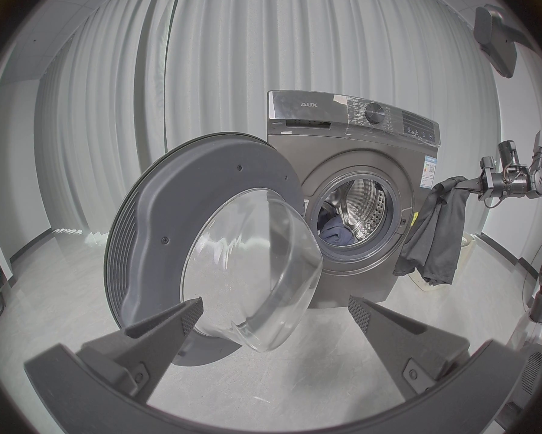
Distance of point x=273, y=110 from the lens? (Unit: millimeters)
355
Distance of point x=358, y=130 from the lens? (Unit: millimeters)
359
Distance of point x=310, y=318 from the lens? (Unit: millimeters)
610
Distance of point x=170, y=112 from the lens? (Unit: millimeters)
795
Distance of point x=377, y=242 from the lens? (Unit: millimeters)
511
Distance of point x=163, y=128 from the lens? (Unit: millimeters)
817
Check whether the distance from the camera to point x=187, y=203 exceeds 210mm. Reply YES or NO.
NO.
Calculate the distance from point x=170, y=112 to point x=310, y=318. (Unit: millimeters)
1412
